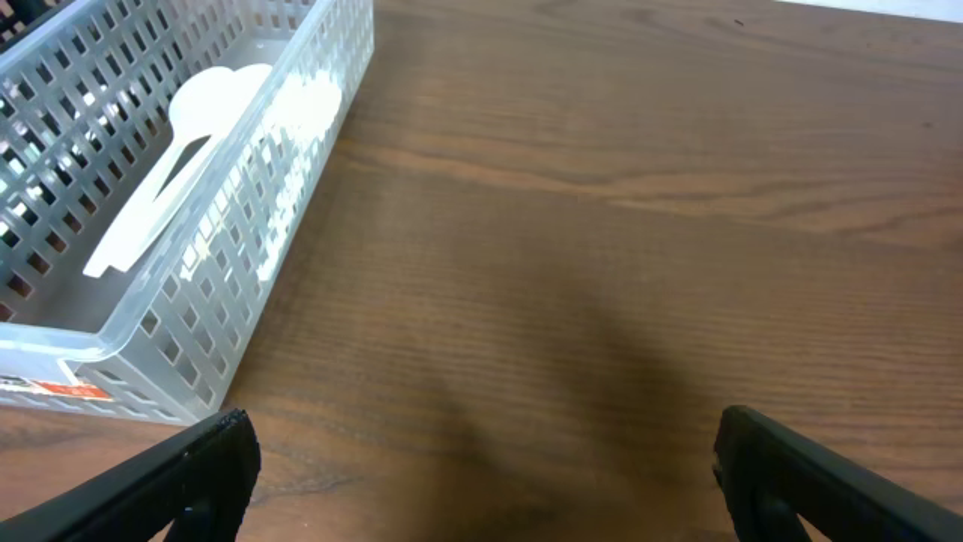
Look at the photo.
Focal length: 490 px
Relative to the jaws, the side-to-side position of the white slotted container @ (142, 330) is 4 in to the left.
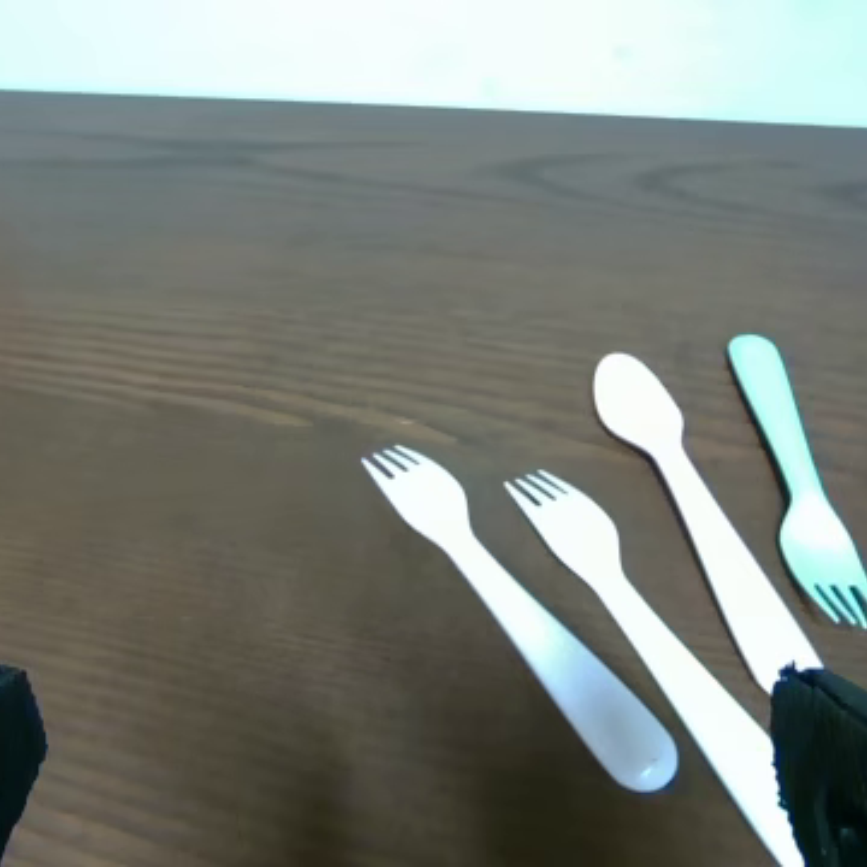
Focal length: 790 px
Relative to the jaws, the side-to-side position of the fork @ (617, 726) is 3 in to the right.
